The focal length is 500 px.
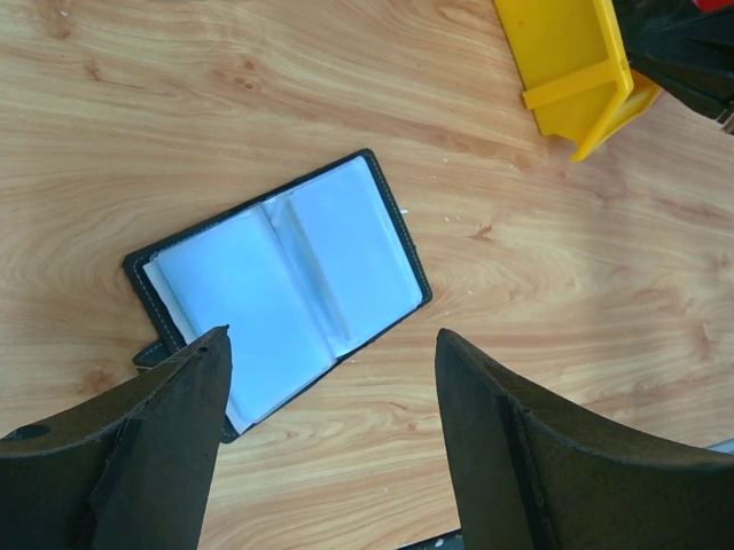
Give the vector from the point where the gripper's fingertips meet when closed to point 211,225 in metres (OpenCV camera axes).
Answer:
(-0.066, -0.043, 0.090)

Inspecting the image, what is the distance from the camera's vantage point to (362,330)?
0.934ft

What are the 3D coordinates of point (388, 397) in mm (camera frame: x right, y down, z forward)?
(13, 75, 305)

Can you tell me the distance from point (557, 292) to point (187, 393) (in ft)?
1.186

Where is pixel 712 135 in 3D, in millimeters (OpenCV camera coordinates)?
(395, -159, 588)

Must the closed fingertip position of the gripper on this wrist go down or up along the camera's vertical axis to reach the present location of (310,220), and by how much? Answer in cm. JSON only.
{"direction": "up", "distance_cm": 4.8}

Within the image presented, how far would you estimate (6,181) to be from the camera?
0.196 m

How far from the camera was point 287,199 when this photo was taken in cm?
26.1

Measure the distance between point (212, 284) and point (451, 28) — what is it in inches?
9.81

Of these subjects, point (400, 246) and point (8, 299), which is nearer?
point (8, 299)

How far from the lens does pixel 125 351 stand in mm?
220

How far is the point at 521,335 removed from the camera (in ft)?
1.246

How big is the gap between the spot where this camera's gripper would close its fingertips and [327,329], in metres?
0.124

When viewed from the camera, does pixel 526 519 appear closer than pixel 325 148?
Yes

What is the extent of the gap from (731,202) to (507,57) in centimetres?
40.4

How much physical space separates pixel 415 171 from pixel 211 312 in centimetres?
16.4

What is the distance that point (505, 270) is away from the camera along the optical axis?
372mm

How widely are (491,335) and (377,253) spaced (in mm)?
121

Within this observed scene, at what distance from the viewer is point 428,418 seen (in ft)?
1.062

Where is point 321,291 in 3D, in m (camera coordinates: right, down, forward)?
(-0.025, 0.009, 0.271)

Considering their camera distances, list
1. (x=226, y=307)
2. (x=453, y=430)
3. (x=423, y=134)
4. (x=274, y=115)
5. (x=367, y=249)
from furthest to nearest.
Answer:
(x=423, y=134) > (x=367, y=249) > (x=274, y=115) > (x=226, y=307) > (x=453, y=430)

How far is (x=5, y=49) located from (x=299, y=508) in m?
0.260

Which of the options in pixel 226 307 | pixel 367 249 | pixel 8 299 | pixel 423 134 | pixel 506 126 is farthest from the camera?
pixel 506 126

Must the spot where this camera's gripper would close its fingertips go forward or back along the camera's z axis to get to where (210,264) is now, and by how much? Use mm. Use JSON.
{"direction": "forward", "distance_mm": 87}

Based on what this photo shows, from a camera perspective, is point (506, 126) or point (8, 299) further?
point (506, 126)

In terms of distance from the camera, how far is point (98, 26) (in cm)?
21.9

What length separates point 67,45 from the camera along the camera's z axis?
211 mm
